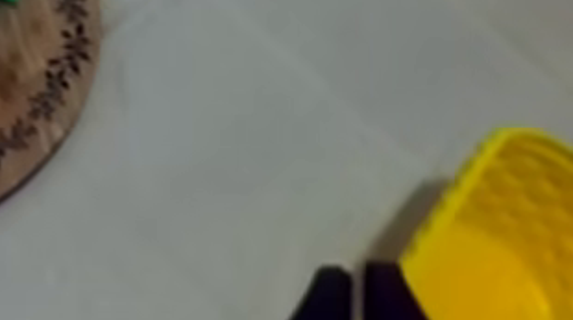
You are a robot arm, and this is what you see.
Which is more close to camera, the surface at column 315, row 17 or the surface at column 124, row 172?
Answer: Closer: the surface at column 124, row 172
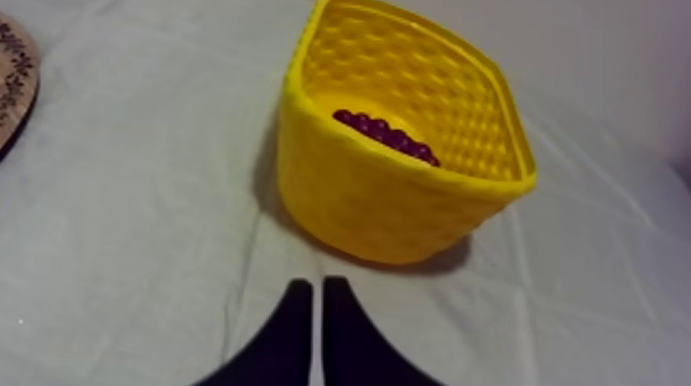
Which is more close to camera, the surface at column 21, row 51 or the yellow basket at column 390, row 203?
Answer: Closer: the yellow basket at column 390, row 203
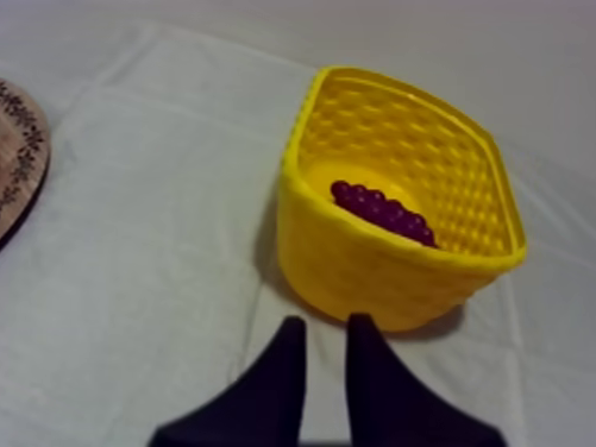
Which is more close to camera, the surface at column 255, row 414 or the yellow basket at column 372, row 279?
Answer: Closer: the surface at column 255, row 414
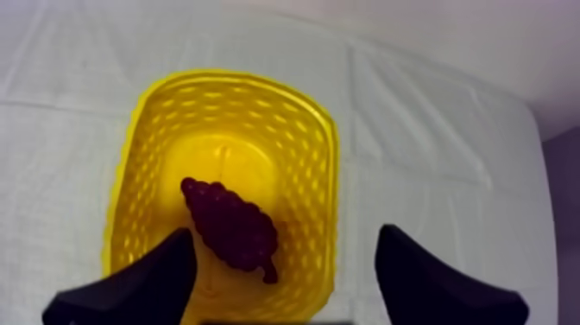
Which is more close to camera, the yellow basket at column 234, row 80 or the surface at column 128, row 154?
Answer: Closer: the surface at column 128, row 154
